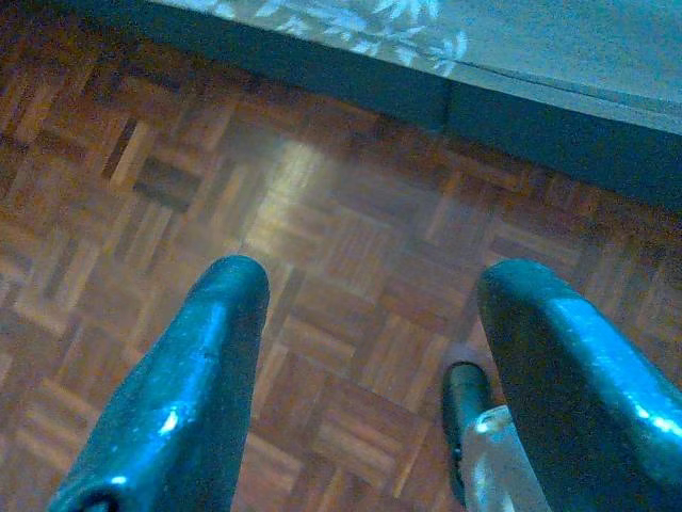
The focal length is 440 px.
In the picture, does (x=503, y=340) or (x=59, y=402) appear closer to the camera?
(x=503, y=340)

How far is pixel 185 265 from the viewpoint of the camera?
2.496 feet

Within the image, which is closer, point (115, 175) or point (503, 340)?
point (503, 340)

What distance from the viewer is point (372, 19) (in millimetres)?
461

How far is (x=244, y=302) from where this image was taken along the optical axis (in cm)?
8.1

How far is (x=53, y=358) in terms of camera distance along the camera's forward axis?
0.79 m

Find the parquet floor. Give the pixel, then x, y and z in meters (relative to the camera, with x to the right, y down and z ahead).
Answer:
(319, 213), at (-0.043, -0.072, 0.727)

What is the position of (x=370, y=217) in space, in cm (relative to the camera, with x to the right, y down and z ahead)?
(4.1, -6.5, 71.2)

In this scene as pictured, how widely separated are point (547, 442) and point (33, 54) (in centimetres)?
115.6

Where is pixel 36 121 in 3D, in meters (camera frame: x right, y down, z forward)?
(-0.623, -0.275, 0.868)

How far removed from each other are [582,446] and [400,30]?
479 mm

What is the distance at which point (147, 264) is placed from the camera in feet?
2.54

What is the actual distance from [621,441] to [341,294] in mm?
651

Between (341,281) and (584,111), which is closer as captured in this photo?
(584,111)

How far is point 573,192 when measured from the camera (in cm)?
66.5

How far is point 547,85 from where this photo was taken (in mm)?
427

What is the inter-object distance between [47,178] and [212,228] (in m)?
0.38

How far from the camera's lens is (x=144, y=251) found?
0.78 meters
